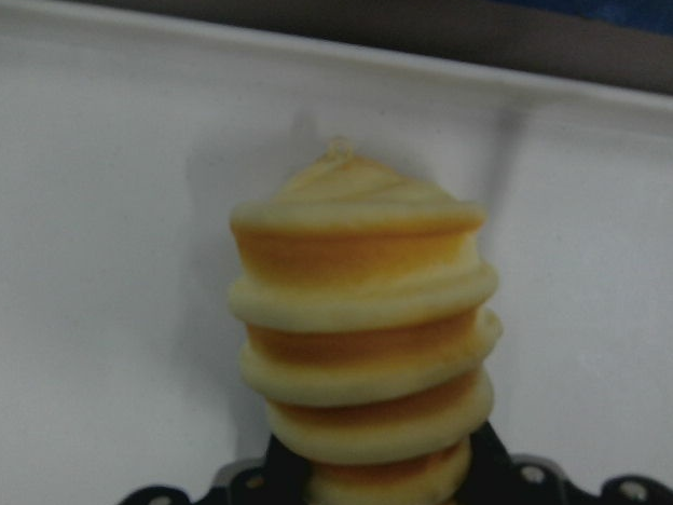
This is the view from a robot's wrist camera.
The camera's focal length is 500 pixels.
A straight line from the spot at (396,12) to the ridged yellow-orange bread loaf @ (360,327) would be 77 mm long.
The distance between the lens and the ridged yellow-orange bread loaf @ (360,327) is 99 mm.
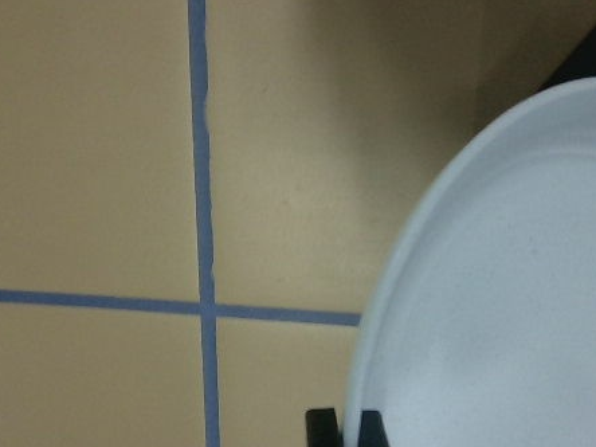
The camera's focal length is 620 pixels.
A straight line from the spot at (196,15) to the spot at (418,109) would be 131 mm long.
The distance between the lens and the blue plate @ (547,332) is 206 mm.
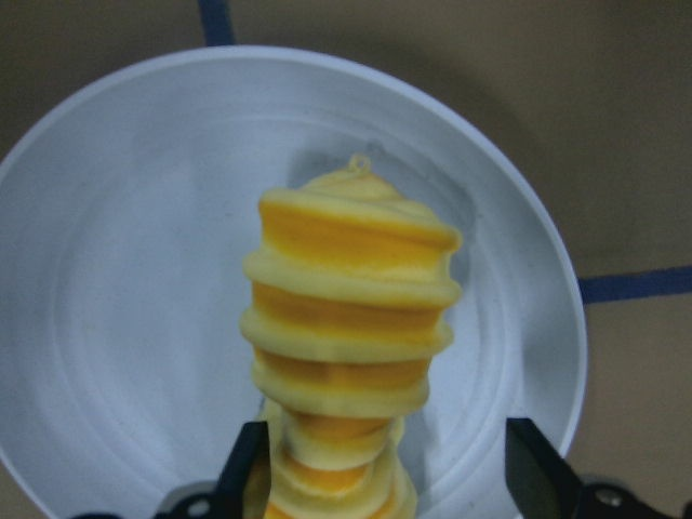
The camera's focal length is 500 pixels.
A straight line from the blue plate @ (130,269) to the spot at (323,87) would be 96 mm long.
The distance between the lens and the bread @ (346,314) is 128 mm.
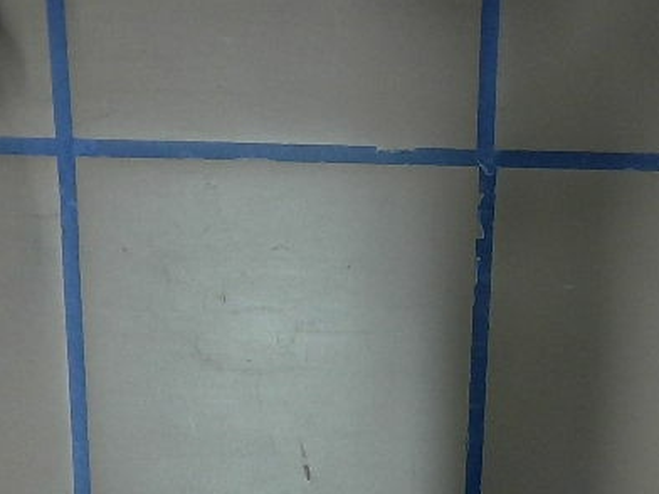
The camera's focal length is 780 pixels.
A straight line from the spot at (601,294) to the spot at (57,199) would be 320 mm long.
The distance between the lens and the spot at (9,170) is 467 mm.
